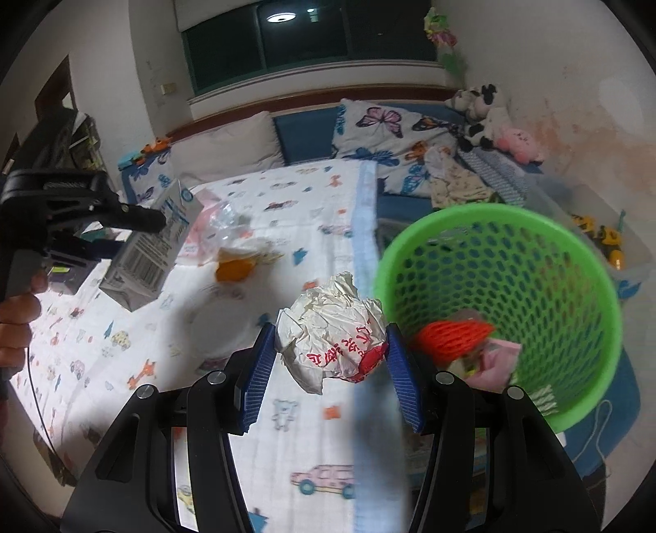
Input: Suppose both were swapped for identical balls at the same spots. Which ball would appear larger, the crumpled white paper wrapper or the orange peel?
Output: the crumpled white paper wrapper
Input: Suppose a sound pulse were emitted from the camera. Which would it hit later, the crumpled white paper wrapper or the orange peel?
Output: the orange peel
